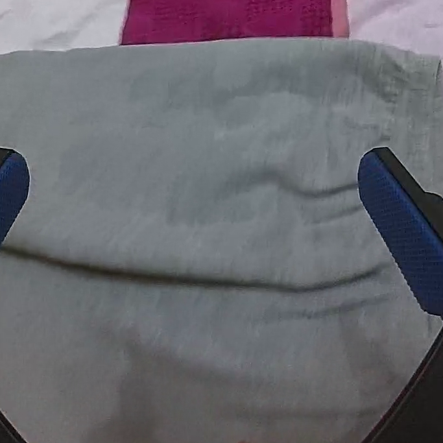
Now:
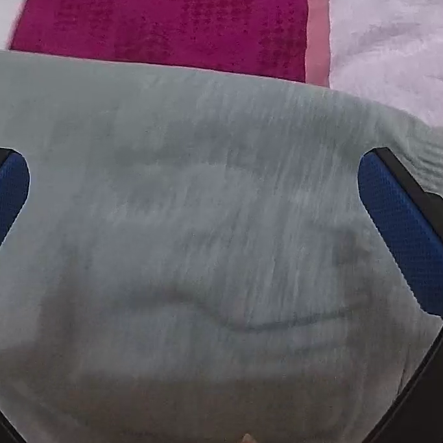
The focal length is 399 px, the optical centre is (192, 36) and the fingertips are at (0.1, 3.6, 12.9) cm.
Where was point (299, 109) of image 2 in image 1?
[331, 52]
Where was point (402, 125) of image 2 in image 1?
[400, 56]
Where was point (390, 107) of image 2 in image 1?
[391, 46]
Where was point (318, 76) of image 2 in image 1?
[342, 34]
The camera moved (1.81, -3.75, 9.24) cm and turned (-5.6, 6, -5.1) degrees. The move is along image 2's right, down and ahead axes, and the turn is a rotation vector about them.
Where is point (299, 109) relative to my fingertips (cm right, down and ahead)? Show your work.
Same point in image 1: (331, 52)
Lens distortion: small
Corrected for the turn = (331, 52) rotated by (5.6, -6, 5.1) degrees = (285, 23)
Disparity in y = 23 - 109 = -86 px
Pixels from centre = 23 - 36 = -13 px
Depth = (focal length × move down - pixels from centre × move ahead) / disparity = (399 × (-3.75) - (-13) × 9.24) / (-86) = (-1496.25 - (-120.12)) / (-86) = -1376.13 / (-86) = 16.0 cm
Right of the camera ≈ 4.4 cm
Down from the camera ≈ 3.1 cm
Offset = (right, down, depth) - fingertips = (4.4, 3.1, 16.0) - (0.1, 3.6, 12.9) = (4.3, -0.5, 3.1) cm
Would the fingertips close on that exact spot? no
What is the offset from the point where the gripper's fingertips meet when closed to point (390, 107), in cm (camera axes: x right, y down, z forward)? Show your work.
Same point in image 1: (391, 46)
Lens distortion: significant, but it mostly cancels in the depth
Corrected for the turn = (391, 46) rotated by (5.6, -6, 5.1) degrees = (341, 22)
Disparity in y = 22 - 107 = -85 px
Pixels from centre = 22 - 36 = -14 px
Depth = (focal length × move down - pixels from centre × move ahead) / disparity = (399 × (-3.75) - (-14) × 9.24) / (-85) = (-1496.25 - (-129.36)) / (-85) = -1366.89 / (-85) = 16.1 cm
Right of the camera ≈ 8.8 cm
Down from the camera ≈ 3.2 cm
Offset = (right, down, depth) - fingertips = (8.8, 3.2, 16.1) - (0.1, 3.6, 12.9) = (8.7, -0.4, 3.2) cm
Would the fingertips close on that exact spot? no
